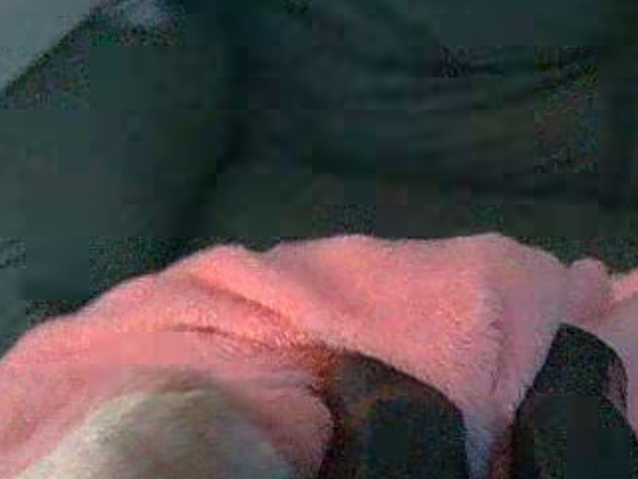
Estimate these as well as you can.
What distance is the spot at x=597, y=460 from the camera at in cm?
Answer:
That's 6.4 cm.
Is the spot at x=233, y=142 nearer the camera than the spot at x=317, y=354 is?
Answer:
no
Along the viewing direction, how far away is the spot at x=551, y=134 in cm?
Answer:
Depth: 98.5 cm.
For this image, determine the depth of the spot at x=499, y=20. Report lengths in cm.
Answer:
Around 95.2 cm.
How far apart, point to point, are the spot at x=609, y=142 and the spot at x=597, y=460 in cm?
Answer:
roughly 100.9 cm
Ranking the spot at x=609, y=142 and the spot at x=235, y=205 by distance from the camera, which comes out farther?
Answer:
I think the spot at x=609, y=142.
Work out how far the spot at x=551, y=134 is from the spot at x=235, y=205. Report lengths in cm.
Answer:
Roughly 40.2 cm in a straight line.
